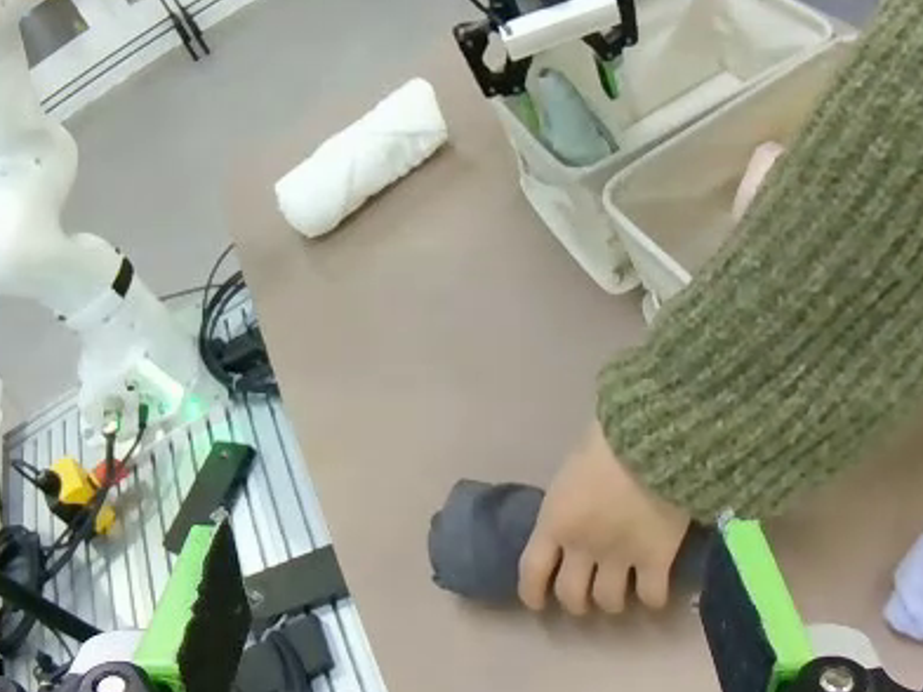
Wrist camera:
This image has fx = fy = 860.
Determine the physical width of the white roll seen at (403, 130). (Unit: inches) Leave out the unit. 3.3
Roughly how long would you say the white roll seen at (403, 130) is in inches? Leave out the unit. 8.4
